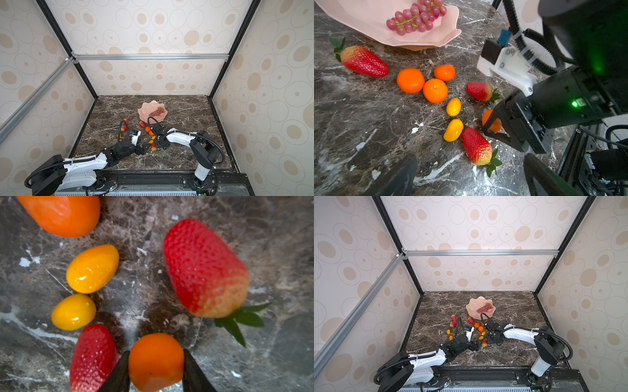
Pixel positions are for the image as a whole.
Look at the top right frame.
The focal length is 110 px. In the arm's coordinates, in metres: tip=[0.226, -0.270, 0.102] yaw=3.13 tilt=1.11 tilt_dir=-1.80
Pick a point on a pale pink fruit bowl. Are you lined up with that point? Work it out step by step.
Pale pink fruit bowl: pixel (364, 18)
Where the gripper would land if lowered straight down: (443, 169)
Error right in the picture ≈ -0.191 m
Error up in the picture ≈ 0.237 m
Picture right, in the arm's axes = (cos(yaw), sin(yaw)) = (cos(3.13), sin(3.13)) = (-1.000, 0.012)
Picture up, in the arm's axes = (-sin(yaw), cos(yaw)) = (-0.012, -1.000)
Move = error right · picture right + error up · picture up = -0.191 · (-1.000, 0.012) + 0.237 · (-0.012, -1.000) = (0.188, -0.239) m
Goal = tip + move = (0.226, -0.270) + (0.188, -0.239) = (0.414, -0.509) m
Length of the move = √(0.188² + (-0.239)²) = 0.304 m
Lined up (within 0.02 m)? 0.304 ≥ 0.02, so no
